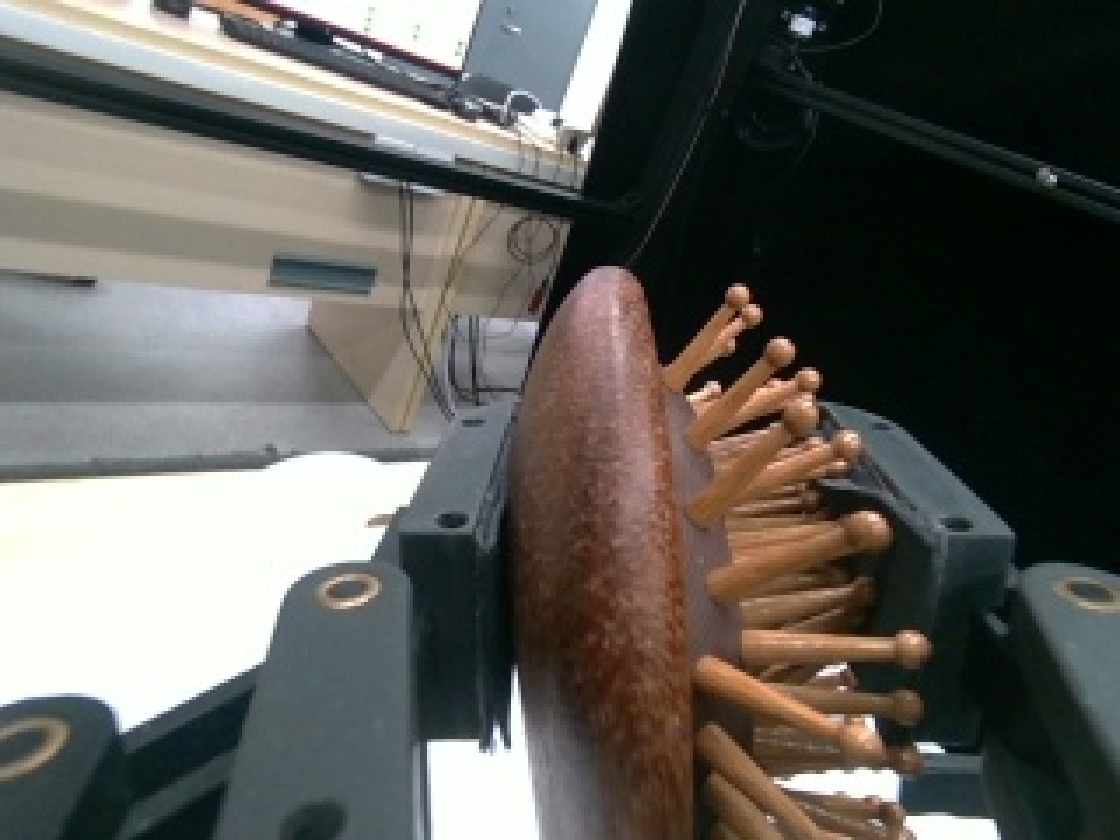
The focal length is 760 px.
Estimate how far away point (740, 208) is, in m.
1.508
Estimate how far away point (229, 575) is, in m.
0.407
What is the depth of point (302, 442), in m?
1.627
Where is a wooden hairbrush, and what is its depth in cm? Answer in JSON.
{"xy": [645, 516], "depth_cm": 7.3}
